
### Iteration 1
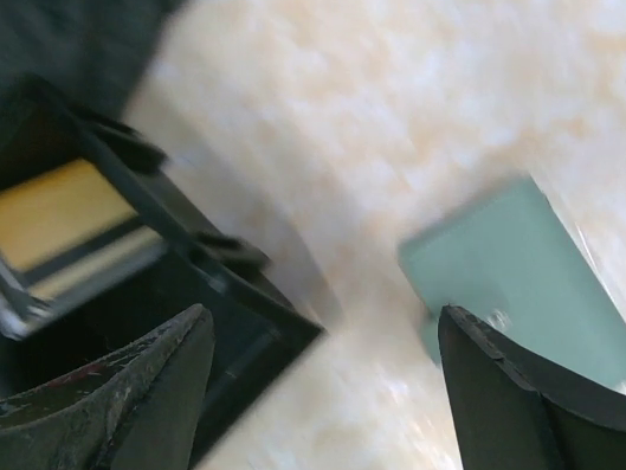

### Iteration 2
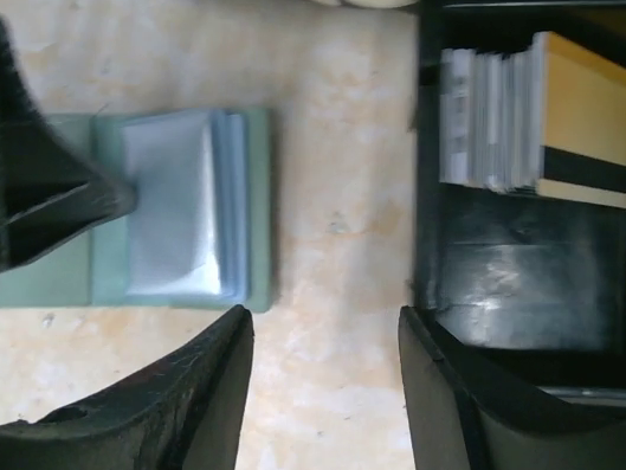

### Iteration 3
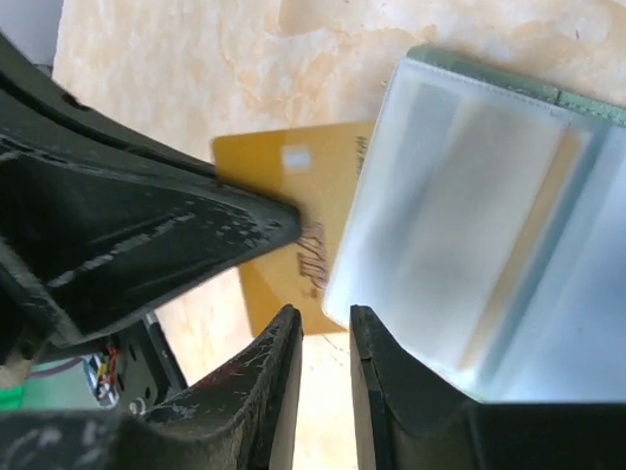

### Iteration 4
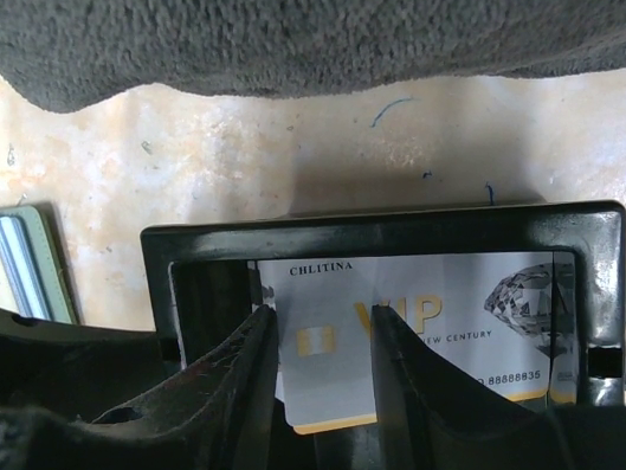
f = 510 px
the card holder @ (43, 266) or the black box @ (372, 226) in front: The black box
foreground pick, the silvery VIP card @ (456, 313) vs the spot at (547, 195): The silvery VIP card @ (456, 313)
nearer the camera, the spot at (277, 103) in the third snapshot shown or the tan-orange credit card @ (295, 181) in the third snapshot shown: The tan-orange credit card @ (295, 181) in the third snapshot shown
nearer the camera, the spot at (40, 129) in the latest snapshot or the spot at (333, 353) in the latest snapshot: The spot at (333, 353) in the latest snapshot
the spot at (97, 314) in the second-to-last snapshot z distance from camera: 17 centimetres
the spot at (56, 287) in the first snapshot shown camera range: 25 centimetres
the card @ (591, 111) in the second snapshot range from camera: 20 centimetres
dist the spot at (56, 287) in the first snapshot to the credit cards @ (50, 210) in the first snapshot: 4 centimetres
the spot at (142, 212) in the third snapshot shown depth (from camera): 16 centimetres
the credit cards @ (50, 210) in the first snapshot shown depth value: 27 centimetres
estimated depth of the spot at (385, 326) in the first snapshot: 27 centimetres
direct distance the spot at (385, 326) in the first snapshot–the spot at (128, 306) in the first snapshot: 15 centimetres
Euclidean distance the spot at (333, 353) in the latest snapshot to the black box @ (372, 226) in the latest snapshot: 4 centimetres
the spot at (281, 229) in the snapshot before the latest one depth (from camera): 17 centimetres
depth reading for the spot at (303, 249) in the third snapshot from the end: 27 centimetres
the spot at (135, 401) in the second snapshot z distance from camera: 8 centimetres
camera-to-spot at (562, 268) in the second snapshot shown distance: 25 centimetres
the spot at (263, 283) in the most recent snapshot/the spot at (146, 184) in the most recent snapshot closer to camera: The spot at (263, 283) in the most recent snapshot
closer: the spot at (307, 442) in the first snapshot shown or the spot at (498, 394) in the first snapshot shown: The spot at (498, 394) in the first snapshot shown
